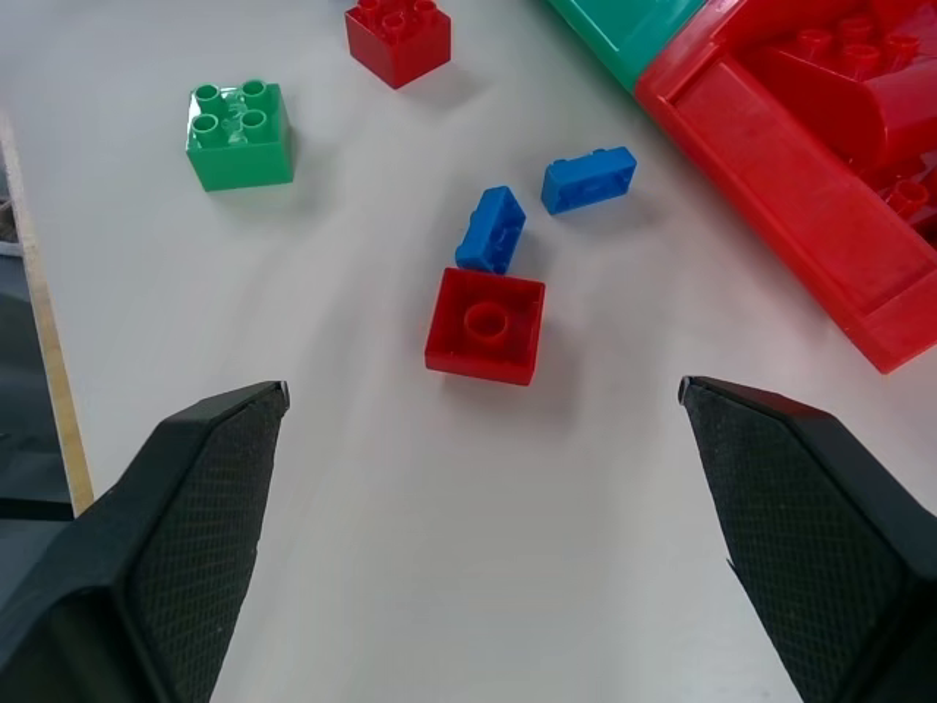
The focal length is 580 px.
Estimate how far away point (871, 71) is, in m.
0.19
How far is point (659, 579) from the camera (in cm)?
15.5
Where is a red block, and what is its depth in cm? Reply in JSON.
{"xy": [486, 318], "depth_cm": 17.2}
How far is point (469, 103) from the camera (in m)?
0.24
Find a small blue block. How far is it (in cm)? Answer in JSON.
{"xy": [600, 176], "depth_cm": 20.1}
